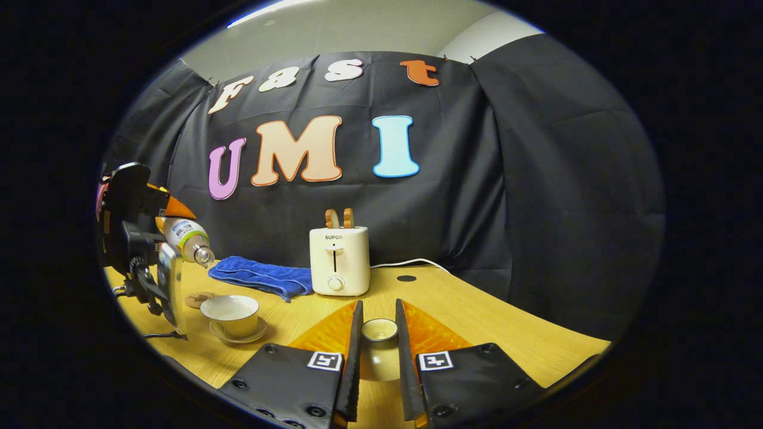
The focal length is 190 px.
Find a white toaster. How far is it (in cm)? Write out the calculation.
Location: (338, 260)
Edge pixels: (310, 263), (369, 260)
Size in the image = √((369 − 310)² + (263 − 260)²) = 59 px
Actual size ≈ 13.7 cm
Distance from the camera = focal length × actual size / size in the image = 190 × 13.7 / 59 = 44.1 cm
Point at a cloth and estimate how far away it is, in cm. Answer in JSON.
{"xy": [262, 277], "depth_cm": 41.3}
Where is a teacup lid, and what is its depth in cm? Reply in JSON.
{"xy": [379, 351], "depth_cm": 9.5}
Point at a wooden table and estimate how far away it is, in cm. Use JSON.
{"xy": [477, 325], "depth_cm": 23.7}
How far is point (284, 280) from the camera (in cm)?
41.9
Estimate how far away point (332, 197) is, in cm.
71.4
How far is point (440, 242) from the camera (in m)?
0.668
